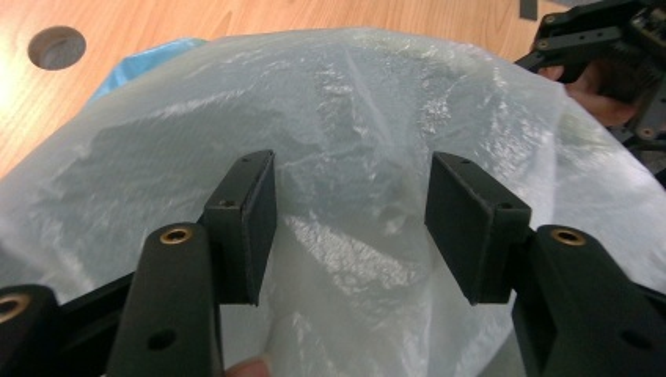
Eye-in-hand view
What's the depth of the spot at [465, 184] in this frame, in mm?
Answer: 88 millimeters from the camera.
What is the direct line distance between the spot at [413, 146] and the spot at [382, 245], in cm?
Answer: About 4.1 centimeters.
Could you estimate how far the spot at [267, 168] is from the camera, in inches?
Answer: Somewhere near 4.0 inches.
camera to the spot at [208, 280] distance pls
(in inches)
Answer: 2.4 inches, roughly.
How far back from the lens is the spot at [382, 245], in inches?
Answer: It's 4.8 inches away.
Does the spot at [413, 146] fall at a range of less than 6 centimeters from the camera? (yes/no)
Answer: no
